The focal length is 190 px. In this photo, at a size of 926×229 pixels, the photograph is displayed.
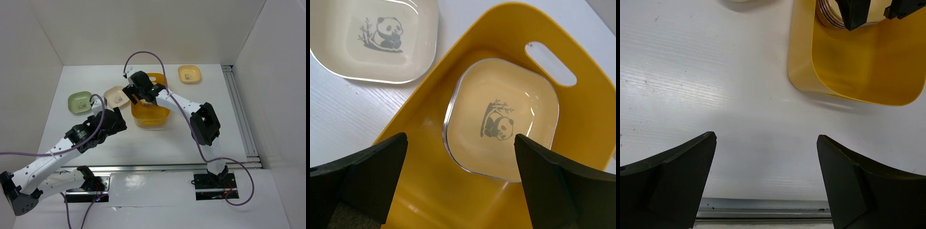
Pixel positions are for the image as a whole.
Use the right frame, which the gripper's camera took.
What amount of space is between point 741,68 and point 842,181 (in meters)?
0.27

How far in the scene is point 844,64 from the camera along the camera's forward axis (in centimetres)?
38.0

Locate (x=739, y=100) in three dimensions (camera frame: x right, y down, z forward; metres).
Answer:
(-0.059, -0.028, 0.323)

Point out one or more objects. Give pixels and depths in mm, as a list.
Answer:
- orange-yellow plastic bin (859, 62): 390 mm
- panda motif (829, 14): 314 mm

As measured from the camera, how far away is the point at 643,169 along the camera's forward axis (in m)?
0.07

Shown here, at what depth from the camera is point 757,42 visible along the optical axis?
12.98 inches

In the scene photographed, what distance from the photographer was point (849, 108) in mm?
390

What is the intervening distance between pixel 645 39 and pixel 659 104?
3.92 inches

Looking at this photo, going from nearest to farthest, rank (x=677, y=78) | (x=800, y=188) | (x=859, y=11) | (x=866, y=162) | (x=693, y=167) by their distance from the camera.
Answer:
(x=866, y=162)
(x=693, y=167)
(x=859, y=11)
(x=677, y=78)
(x=800, y=188)

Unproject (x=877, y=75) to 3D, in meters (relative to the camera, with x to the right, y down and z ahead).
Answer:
(0.209, -0.083, 0.373)

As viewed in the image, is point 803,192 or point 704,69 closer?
point 704,69

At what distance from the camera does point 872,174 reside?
0.07m

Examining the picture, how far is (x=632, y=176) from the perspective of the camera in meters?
0.06

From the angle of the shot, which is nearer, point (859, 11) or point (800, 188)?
point (859, 11)

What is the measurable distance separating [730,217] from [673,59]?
0.937ft

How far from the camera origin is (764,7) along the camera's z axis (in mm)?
331

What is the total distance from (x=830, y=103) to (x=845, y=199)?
0.30 metres

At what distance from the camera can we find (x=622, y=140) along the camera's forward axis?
0.902 ft
